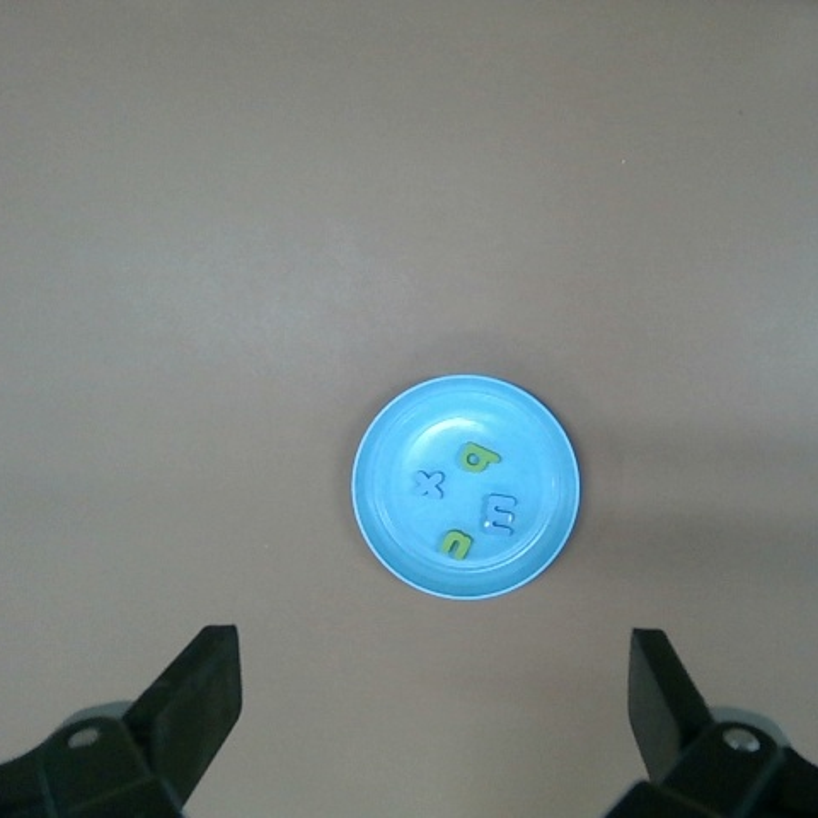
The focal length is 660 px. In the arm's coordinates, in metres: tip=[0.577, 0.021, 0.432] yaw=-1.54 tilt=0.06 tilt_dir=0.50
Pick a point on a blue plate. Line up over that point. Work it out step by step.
Blue plate: pixel (464, 469)
Where the gripper would land: (477, 466)
Error right in the picture ~ -0.012 m
Error up in the picture ~ -0.003 m
Picture right, in the arm's axes = (cos(yaw), sin(yaw)) = (cos(-1.54), sin(-1.54)) = (0.031, -1.000)
Picture up, in the arm's axes = (-sin(yaw), cos(yaw)) = (1.000, 0.031)
Move = error right * picture right + error up * picture up = -0.012 * (0.031, -1.000) + (-0.003) * (1.000, 0.031) = (-0.003, 0.012) m
Target = tip + move = (0.577, 0.021) + (-0.003, 0.012) = (0.574, 0.033) m
Length of the move = sqrt((-0.003)**2 + 0.012**2) = 0.012 m
Lined up before moving (within 0.02 m)? 0.012 < 0.02, so yes
